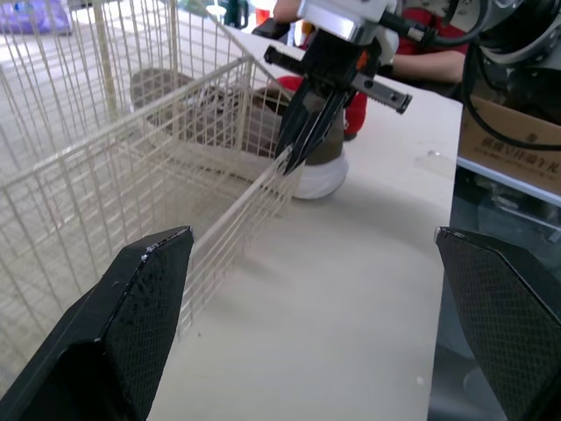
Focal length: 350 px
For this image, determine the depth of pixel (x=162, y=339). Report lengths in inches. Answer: 3.0 in
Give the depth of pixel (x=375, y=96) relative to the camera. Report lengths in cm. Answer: 24.5 cm
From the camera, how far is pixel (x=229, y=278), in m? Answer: 0.275 m
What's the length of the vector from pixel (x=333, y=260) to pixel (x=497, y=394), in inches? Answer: 9.3 in
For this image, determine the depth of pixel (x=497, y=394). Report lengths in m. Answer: 0.070 m
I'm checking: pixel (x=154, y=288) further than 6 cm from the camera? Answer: Yep
